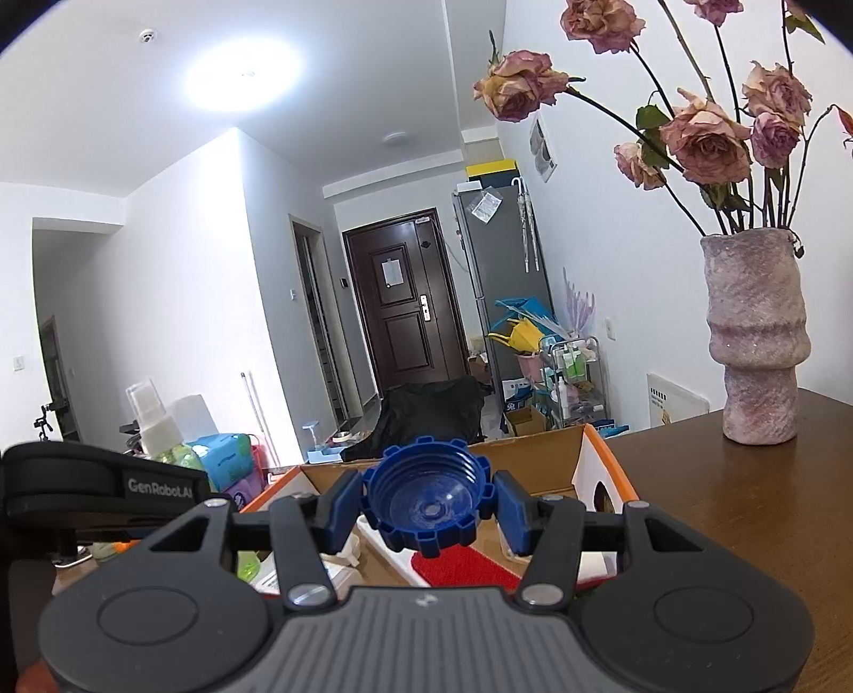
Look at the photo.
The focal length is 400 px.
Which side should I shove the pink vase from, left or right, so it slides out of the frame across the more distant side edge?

right

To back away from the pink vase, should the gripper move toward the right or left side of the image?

left

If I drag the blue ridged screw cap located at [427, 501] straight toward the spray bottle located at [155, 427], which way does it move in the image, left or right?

left

